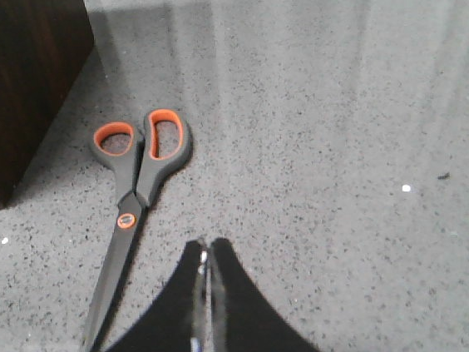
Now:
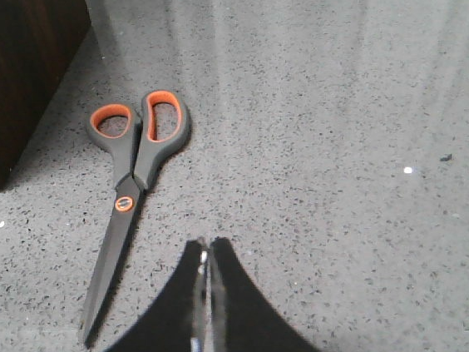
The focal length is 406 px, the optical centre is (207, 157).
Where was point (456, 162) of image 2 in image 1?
[453, 180]
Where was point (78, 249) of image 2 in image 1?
[80, 265]
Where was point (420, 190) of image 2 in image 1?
[418, 208]
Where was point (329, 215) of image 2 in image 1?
[329, 233]
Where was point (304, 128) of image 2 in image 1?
[304, 146]
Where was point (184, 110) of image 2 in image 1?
[185, 128]
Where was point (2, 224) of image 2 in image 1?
[5, 240]
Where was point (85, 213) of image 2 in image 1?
[87, 230]
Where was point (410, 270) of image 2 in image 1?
[409, 288]
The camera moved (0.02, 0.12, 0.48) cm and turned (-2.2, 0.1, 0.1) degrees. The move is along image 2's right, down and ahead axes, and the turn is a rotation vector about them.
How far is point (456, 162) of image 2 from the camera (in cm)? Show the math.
In image 1: (453, 180)
Lens distortion: small
Corrected for the turn = (453, 180) rotated by (2.2, -0.1, -0.1) degrees = (452, 164)
Parallax in x = 452 - 456 = -4 px, too small to triangulate
Depth by eye ≈ 25.8 cm
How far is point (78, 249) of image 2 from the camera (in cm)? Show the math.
In image 1: (80, 265)
Lens distortion: small
Corrected for the turn = (80, 265) rotated by (2.2, -0.1, -0.1) degrees = (81, 249)
Parallax in x = 81 - 78 = 3 px, too small to triangulate
Depth by eye ≈ 23.5 cm
